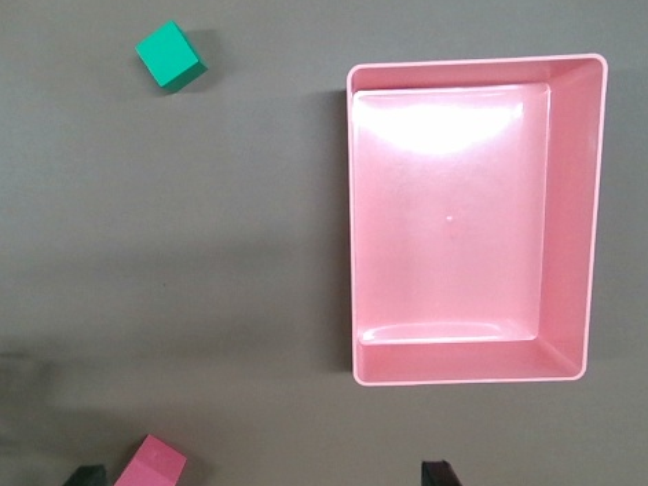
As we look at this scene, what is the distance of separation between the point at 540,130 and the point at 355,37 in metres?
0.230

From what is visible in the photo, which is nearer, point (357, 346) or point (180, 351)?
point (357, 346)

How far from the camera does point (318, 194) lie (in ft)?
2.056

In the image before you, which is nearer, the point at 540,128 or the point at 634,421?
the point at 540,128

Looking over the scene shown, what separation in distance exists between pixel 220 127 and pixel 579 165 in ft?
1.269

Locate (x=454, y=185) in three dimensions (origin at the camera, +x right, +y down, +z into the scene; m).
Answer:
(0.149, -0.066, 0.624)

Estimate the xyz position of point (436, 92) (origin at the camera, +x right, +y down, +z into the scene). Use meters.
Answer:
(0.124, -0.165, 0.606)

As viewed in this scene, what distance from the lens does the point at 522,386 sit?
26.17 inches

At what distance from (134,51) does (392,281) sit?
39.6 centimetres

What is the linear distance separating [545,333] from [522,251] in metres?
0.102

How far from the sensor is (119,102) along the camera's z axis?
608 millimetres

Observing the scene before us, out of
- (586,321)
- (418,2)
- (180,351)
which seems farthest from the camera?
(180,351)

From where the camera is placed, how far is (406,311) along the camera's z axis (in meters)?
0.648

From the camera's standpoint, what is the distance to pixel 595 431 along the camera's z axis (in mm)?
675

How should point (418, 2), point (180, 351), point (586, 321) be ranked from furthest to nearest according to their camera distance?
point (180, 351) > point (418, 2) > point (586, 321)

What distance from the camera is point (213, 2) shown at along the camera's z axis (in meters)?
0.593

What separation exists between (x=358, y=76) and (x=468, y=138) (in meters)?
0.160

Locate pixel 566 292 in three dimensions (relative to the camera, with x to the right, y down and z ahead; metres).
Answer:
(0.263, 0.054, 0.586)

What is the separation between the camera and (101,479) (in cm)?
14.4

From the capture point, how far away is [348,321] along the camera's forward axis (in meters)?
0.651

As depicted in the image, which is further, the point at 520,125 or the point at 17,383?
the point at 17,383

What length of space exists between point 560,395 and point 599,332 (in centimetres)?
9.2

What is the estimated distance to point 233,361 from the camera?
2.157ft
